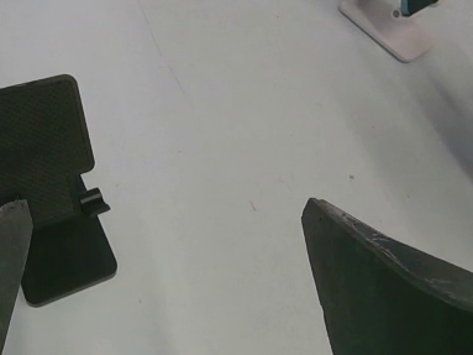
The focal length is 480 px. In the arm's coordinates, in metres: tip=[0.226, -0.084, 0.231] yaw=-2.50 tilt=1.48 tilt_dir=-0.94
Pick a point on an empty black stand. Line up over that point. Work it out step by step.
Empty black stand: pixel (38, 176)
Spot straight below the gripper: (127, 353)
Offset right in the picture ~ -0.067 m
Offset up in the picture ~ 0.090 m
Picture right, in the arm's axes = (cos(yaw), sin(yaw)) = (cos(-2.50), sin(-2.50)) = (-0.801, -0.598)
Picture up, in the arm's axes = (-sin(yaw), cos(yaw)) = (0.598, -0.801)
Move = offset right * picture right + offset up * picture up = -0.067 * (-0.801, -0.598) + 0.090 * (0.598, -0.801) = (0.107, -0.032) m
Target = tip + move = (0.226, -0.084) + (0.107, -0.032) = (0.333, -0.116) m
Distance to move = sqrt(0.107**2 + (-0.032)**2) = 0.112 m
Lined up already (within 0.02 m)? 0.112 >= 0.02, so no
